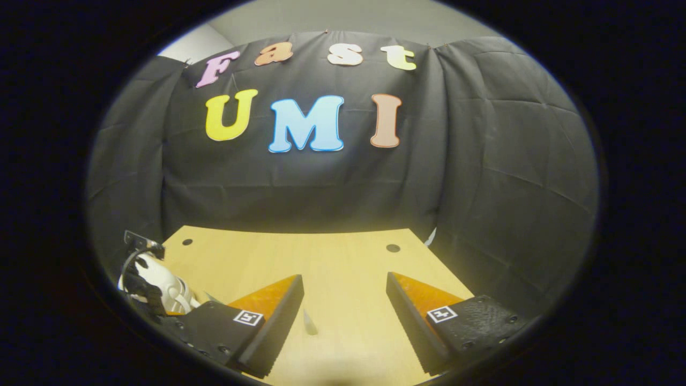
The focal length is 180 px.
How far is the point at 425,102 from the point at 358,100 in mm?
400

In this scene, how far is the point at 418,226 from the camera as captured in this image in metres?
0.884

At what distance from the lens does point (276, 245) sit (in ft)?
1.864

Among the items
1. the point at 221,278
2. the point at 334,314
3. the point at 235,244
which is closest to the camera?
the point at 334,314

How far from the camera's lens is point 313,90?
697 mm

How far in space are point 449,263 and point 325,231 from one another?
697 millimetres

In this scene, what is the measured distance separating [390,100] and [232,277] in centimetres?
110.6

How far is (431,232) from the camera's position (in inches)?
35.59

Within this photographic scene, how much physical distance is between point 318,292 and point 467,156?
0.899m

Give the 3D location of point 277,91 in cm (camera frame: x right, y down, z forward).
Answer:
(-33.3, -61.0, 66.5)

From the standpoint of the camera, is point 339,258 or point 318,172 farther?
point 318,172

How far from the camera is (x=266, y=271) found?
0.431 metres

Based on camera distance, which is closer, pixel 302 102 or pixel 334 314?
pixel 334 314

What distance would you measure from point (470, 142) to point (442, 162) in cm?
21.2

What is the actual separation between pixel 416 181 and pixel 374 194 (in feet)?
0.797

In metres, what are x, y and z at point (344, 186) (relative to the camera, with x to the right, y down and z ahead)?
(0.008, -0.059, 0.799)

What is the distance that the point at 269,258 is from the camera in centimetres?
49.3

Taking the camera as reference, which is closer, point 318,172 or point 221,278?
point 221,278

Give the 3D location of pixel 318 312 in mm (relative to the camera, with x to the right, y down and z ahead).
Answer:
(-57, 303, 313)

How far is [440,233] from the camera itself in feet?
2.718

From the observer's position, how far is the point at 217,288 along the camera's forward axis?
313 millimetres

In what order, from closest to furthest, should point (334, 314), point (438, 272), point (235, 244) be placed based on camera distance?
1. point (334, 314)
2. point (438, 272)
3. point (235, 244)

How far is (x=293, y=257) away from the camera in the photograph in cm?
51.7
